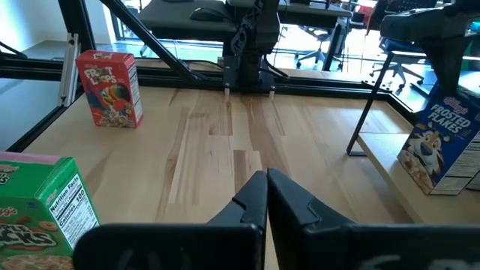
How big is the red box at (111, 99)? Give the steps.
True size ≈ 12.4 cm
Endpoints: (104, 52), (115, 126)
Size in pixels = √((115 − 104)² + (126 − 52)²) = 75 px
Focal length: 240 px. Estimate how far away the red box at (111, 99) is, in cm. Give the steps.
Distance = focal length × true size ÷ size in pixels = 240 × 12.4 ÷ 75 = 39.7 cm
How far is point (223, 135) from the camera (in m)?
0.443
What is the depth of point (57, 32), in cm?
296.6
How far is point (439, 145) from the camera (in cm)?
29.1
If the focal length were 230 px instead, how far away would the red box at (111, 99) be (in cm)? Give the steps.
Distance = focal length × true size ÷ size in pixels = 230 × 12.4 ÷ 75 = 38.0 cm
